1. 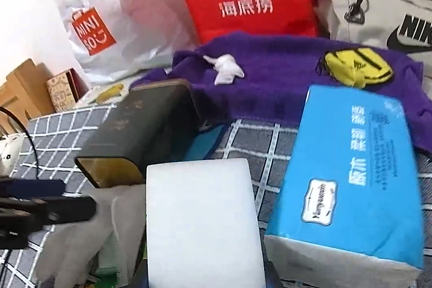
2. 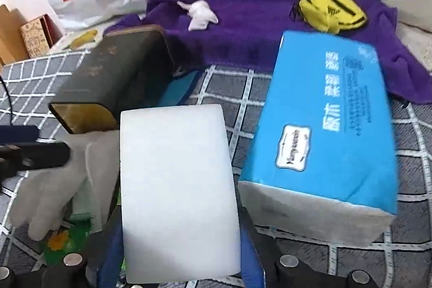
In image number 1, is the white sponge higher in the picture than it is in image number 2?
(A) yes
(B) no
(B)
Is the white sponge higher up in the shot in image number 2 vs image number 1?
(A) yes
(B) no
(A)
